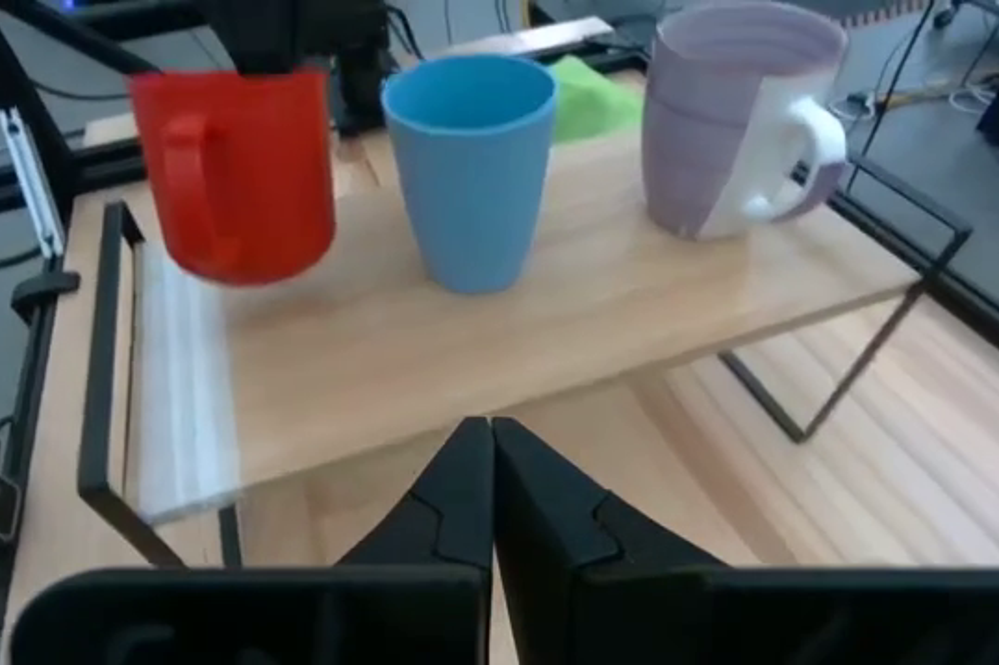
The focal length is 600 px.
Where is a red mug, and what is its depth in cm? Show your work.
Position in the image: (232, 128)
Edges: (227, 73), (240, 284)
Size in the image = sqrt((240 - 227)^2 + (284 - 73)^2) = 211 px
Real size: about 9.0 cm
Depth = focal length * real size / size in the image = 600 * 9.0 / 211 = 25.6 cm
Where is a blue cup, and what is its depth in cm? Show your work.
Position in the image: (467, 102)
Edges: (469, 56), (469, 293)
Size in the image = 293 - 56 = 237 px
Real size: about 11.7 cm
Depth = focal length * real size / size in the image = 600 * 11.7 / 237 = 29.6 cm
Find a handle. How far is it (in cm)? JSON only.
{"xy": [809, 113], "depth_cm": 26.2}
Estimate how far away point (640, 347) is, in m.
0.292
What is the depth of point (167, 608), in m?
0.035
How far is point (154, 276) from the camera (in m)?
0.352
